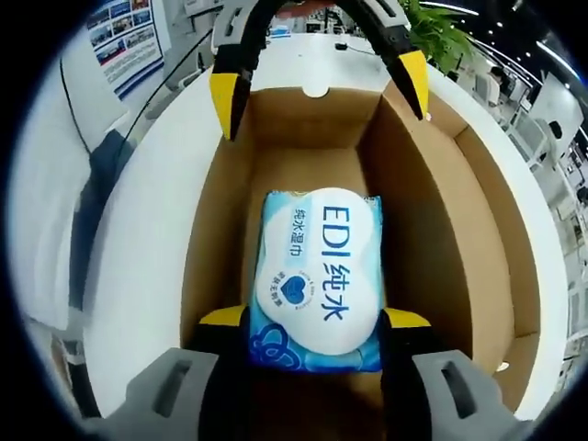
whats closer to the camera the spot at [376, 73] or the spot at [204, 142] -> spot at [204, 142]
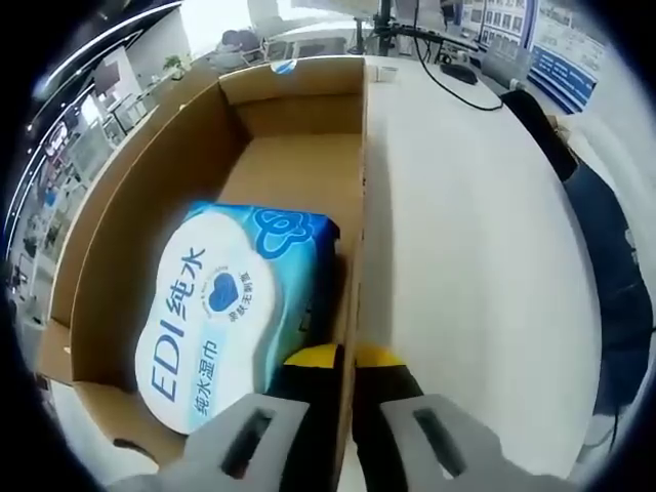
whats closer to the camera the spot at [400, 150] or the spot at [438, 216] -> spot at [438, 216]
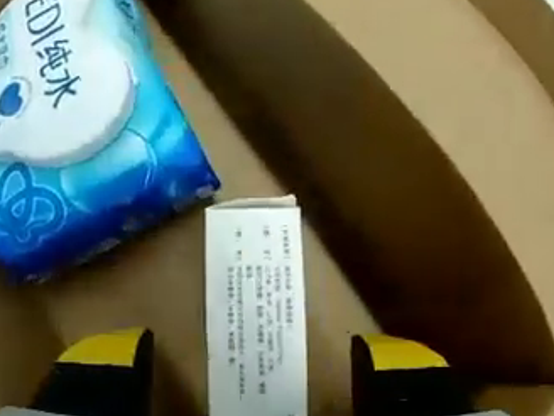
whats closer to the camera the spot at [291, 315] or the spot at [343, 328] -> spot at [291, 315]
